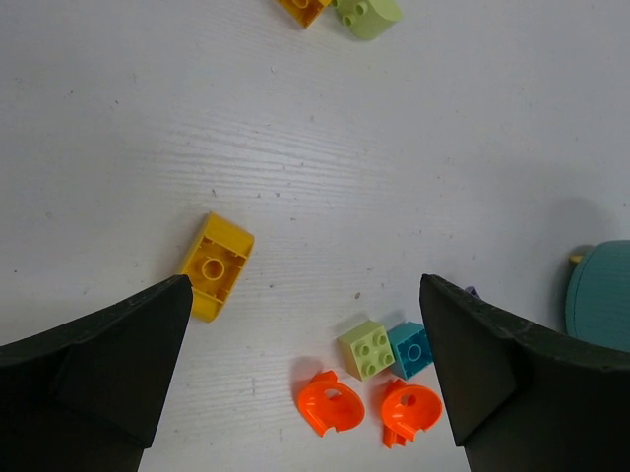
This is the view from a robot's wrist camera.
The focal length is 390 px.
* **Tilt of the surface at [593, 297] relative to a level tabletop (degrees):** 84°
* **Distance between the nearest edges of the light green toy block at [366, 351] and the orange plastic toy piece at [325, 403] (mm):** 11 millimeters
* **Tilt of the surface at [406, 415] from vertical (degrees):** 82°
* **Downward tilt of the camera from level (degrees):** 64°
